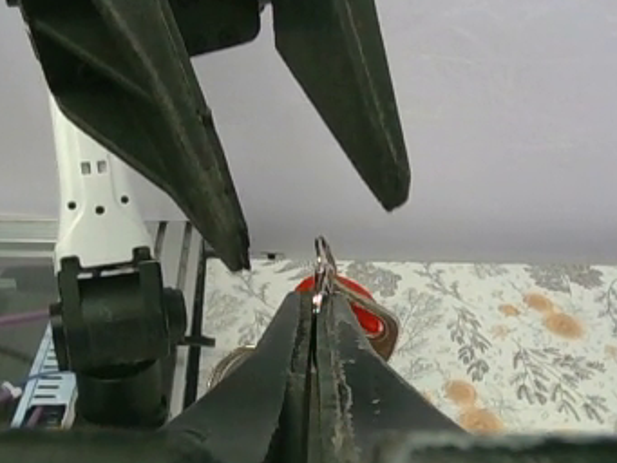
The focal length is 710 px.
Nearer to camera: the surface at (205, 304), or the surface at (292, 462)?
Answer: The surface at (292, 462).
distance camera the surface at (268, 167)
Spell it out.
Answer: Seven hundred ninety-eight millimetres.
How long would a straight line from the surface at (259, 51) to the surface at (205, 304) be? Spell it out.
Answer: Two hundred sixty-four millimetres.
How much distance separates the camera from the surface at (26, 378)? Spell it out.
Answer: Five hundred ninety-nine millimetres.
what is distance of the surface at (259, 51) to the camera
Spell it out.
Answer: Seven hundred twenty-eight millimetres.
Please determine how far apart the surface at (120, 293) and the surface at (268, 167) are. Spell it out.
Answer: Three hundred fifty-seven millimetres.
